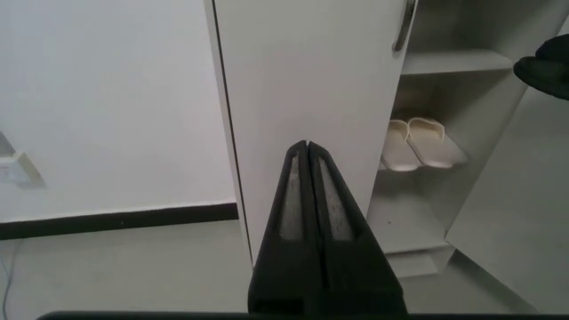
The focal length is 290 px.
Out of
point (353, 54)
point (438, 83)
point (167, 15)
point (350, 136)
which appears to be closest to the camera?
point (353, 54)

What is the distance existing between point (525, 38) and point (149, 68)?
63.6 centimetres

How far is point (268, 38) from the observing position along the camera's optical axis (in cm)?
31.3

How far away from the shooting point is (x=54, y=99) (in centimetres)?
59.0

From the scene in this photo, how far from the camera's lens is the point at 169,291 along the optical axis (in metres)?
0.705

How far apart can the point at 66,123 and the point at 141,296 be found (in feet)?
1.413

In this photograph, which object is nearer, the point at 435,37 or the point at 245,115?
the point at 245,115

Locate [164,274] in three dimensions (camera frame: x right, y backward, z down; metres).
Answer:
(-0.300, -0.736, 0.279)

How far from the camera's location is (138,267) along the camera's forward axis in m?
0.752

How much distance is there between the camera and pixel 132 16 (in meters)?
0.515

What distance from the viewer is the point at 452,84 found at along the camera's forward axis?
0.601m

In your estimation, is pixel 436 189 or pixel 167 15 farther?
pixel 436 189

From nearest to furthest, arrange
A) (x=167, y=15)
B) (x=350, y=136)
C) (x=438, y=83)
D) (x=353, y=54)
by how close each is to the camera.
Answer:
(x=353, y=54) < (x=350, y=136) < (x=167, y=15) < (x=438, y=83)

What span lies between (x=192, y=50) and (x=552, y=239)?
2.280 ft

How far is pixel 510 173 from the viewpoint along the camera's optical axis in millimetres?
477

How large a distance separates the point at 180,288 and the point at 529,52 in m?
0.820

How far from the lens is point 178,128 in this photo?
0.660 metres

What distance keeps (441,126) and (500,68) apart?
0.475 ft

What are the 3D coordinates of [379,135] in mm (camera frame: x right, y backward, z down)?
(138, -423, -41)

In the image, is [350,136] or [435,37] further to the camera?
[435,37]

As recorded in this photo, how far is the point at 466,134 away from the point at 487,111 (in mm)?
69

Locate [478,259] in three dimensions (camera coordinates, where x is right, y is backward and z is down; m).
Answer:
(0.394, -0.585, 0.192)

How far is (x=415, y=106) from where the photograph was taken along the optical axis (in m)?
0.694
